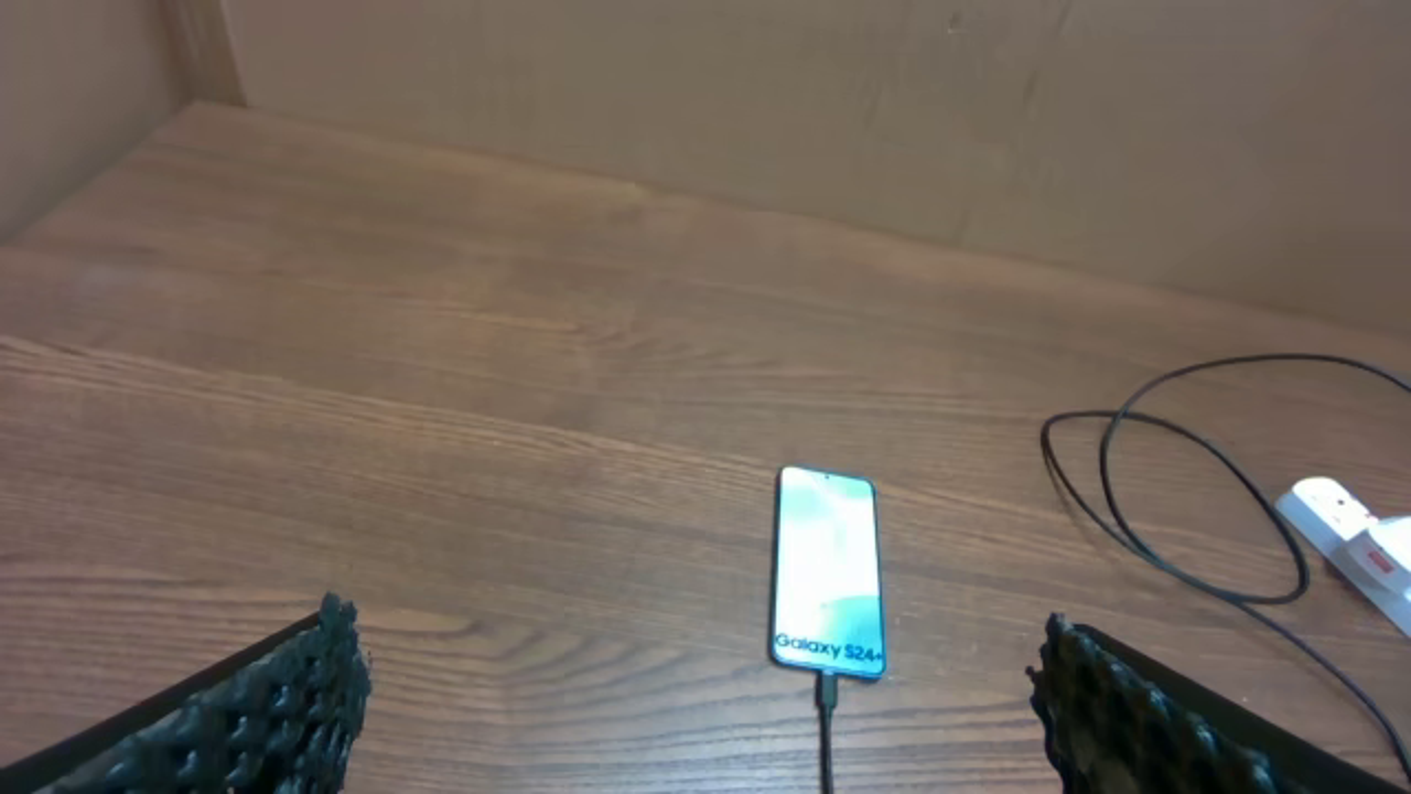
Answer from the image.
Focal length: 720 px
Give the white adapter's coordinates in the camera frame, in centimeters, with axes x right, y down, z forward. (52.2, 11.3, 56.3)
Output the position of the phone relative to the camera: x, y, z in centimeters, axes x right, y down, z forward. (8.0, 14.9, 46.8)
